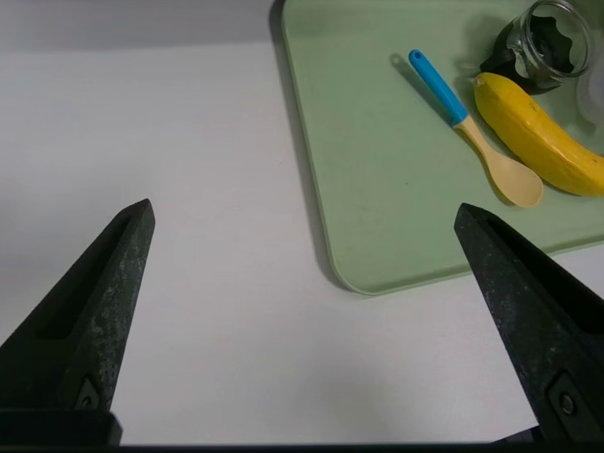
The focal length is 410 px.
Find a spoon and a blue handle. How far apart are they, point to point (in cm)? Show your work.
Spoon: pixel (517, 181), depth: about 37.1 cm
Blue handle: pixel (422, 67), depth: about 34.9 cm
Difference across the image: about 13.6 cm
Depth difference = 37.1 - 34.9 = 2.2 cm
Straight-line distance = sqrt(difference across the image^2 + depth difference^2) = sqrt(13.6^2 + 2.2^2) = 13.8 cm
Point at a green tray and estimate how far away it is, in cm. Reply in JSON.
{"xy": [397, 168], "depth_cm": 35.0}
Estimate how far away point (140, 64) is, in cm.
31.2
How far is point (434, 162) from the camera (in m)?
0.360
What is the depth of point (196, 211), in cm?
30.5
